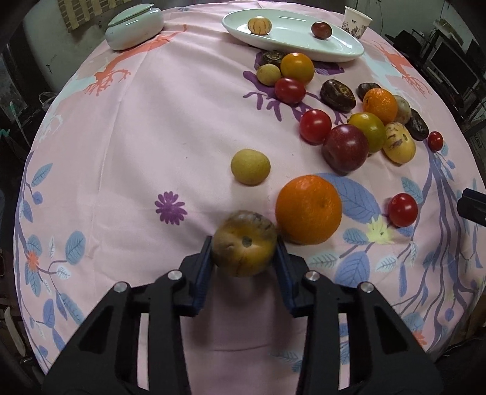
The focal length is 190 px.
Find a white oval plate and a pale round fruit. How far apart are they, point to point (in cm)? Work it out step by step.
White oval plate: pixel (334, 49), depth ≈ 23.7 cm
Pale round fruit: pixel (250, 166), depth ≈ 12.9 cm
Difference across the image ≈ 29.6 cm
Depth difference = 23.7 − 12.9 = 10.8 cm
Total distance = √(difference across the image² + depth difference²) = √(29.6² + 10.8²) = 31.5 cm
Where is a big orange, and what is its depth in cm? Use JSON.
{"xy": [308, 209], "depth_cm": 10.3}
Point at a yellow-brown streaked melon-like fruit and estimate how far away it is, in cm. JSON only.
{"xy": [244, 243], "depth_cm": 10.3}
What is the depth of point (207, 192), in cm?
14.0
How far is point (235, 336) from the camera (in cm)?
10.1
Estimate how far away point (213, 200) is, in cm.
13.8
